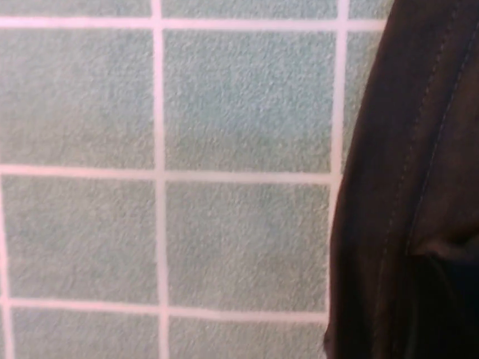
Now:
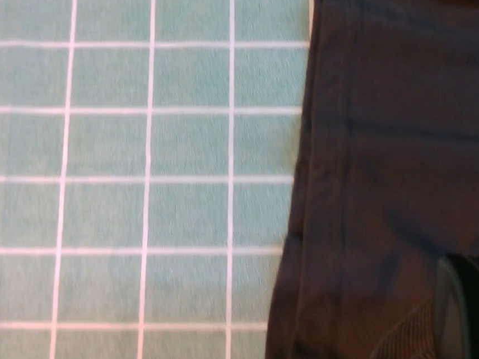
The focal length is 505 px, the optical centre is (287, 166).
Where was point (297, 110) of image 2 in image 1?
out of view
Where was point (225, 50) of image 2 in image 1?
out of view
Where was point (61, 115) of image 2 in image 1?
out of view
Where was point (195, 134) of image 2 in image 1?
out of view
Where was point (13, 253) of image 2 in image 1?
out of view
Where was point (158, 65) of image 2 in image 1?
out of view
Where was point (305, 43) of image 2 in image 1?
out of view
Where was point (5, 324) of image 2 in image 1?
out of view
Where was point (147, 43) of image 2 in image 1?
out of view
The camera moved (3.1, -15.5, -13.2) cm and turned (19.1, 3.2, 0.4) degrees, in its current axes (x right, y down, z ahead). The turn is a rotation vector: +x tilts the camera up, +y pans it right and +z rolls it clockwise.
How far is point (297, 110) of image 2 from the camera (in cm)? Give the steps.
Match in image 1: out of view, so can't triangulate
Depth by eye ≈ 29.1 cm
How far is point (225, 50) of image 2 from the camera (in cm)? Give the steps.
Match in image 1: out of view, so can't triangulate
Depth by eye ≈ 29.9 cm
